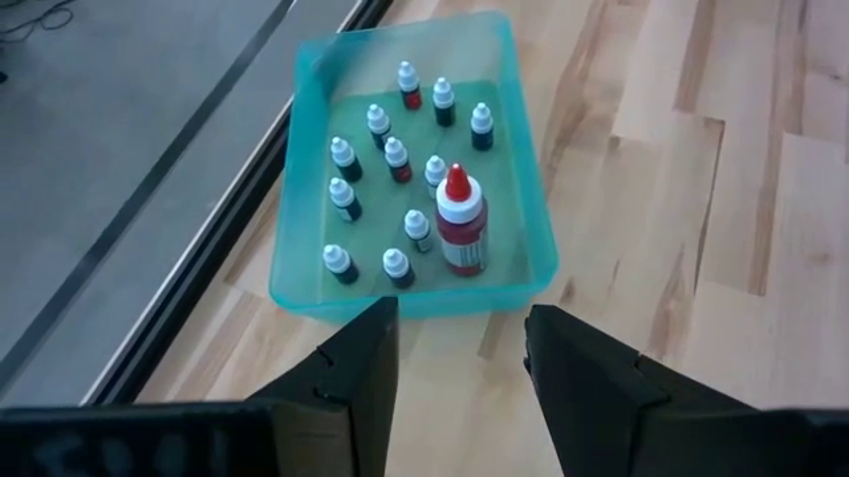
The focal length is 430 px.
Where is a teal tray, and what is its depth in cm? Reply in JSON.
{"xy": [349, 61], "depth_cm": 40.5}
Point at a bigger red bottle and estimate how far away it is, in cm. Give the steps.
Location: (460, 203)
Edges: (437, 220), (487, 220)
Apparent size = 487 − 437 = 50 px
Real size ≈ 3.2 cm
Distance from the camera = focal length × real size ÷ apparent size = 430 × 3.2 ÷ 50 = 27.5 cm
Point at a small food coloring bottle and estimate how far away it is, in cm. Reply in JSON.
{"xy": [342, 198], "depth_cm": 34.3}
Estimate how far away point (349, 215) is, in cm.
36.0
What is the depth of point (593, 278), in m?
0.322
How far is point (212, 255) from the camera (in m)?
0.360
